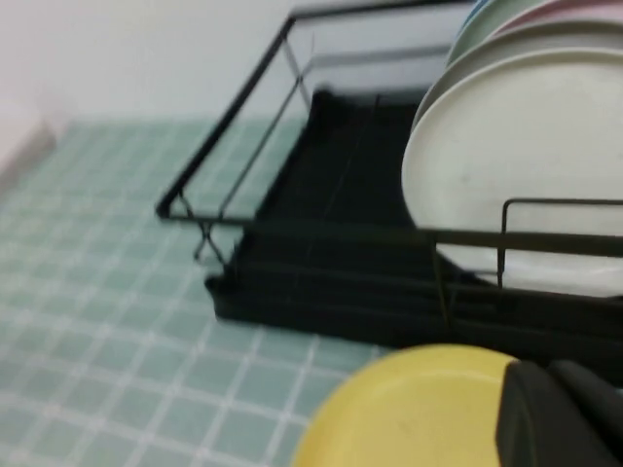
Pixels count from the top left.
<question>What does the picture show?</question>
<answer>It shows a close view of a black dish rack holding plates, with a yellow plate and part of a dark gripper in front.</answer>
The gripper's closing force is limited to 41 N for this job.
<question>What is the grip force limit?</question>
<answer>41 N</answer>
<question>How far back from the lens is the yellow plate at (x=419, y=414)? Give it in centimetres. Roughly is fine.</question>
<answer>39 centimetres</answer>
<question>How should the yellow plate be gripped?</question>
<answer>Pinch it gently by the rim and keep it clear of the rack.</answer>
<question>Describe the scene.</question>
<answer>A black dish rack stands on a pale green tiled surface, with several plates upright in its right side. A yellow plate is in front of the rack, next to a dark gripper at the lower right. The left part of the rack looks empty.</answer>
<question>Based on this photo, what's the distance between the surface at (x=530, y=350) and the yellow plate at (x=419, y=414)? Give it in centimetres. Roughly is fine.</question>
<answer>9 centimetres</answer>
